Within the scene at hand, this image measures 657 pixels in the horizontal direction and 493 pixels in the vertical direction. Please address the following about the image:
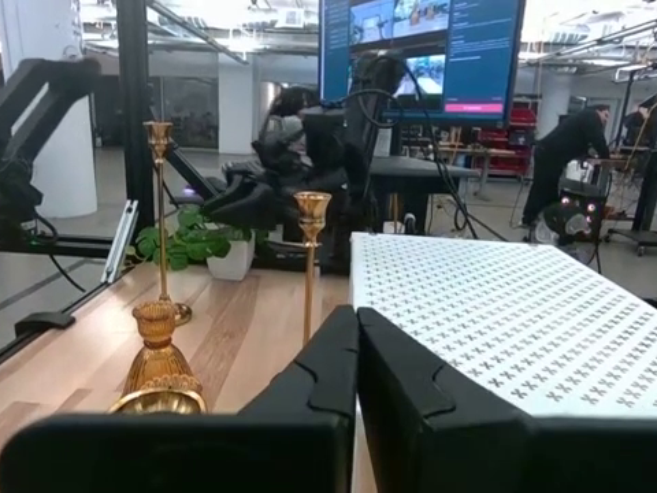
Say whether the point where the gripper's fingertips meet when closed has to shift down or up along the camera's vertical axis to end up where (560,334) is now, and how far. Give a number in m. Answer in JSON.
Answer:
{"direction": "down", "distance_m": 0.035}

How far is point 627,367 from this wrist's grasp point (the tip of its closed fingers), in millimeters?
208

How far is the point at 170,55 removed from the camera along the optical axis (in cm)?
414.2

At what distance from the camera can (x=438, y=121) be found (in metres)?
1.073

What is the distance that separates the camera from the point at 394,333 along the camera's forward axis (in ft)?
0.283

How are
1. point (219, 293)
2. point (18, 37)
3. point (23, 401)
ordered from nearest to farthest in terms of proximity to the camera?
point (23, 401) < point (219, 293) < point (18, 37)

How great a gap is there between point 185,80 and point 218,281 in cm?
405.0

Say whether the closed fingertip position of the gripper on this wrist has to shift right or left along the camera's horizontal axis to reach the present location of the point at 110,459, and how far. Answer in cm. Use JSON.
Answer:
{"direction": "left", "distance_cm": 2.4}

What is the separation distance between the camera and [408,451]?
0.208 ft

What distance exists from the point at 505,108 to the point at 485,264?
2.184 ft

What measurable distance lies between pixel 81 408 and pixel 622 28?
5499 millimetres

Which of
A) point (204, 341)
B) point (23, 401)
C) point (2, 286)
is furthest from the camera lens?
point (2, 286)

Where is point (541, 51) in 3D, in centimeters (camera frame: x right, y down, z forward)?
(212.4, -195.1, 447.8)

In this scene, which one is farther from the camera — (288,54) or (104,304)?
(288,54)

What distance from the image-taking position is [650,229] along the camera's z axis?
13.411ft

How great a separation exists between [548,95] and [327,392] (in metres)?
5.333

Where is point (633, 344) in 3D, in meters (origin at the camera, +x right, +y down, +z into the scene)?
(0.182, 0.059, 0.268)

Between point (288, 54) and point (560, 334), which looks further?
point (288, 54)

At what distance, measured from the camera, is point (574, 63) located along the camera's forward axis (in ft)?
14.762

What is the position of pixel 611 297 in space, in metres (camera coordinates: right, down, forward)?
(0.215, 0.039, 0.341)

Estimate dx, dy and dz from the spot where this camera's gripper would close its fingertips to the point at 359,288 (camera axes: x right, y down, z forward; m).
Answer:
(0.015, 0.012, 0.219)

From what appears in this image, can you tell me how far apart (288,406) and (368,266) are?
32.1 cm

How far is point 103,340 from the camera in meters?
0.491

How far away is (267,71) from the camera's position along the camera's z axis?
4393 mm

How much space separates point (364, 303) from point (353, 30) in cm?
113.5

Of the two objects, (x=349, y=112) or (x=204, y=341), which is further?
(x=349, y=112)

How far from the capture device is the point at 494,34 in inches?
36.72
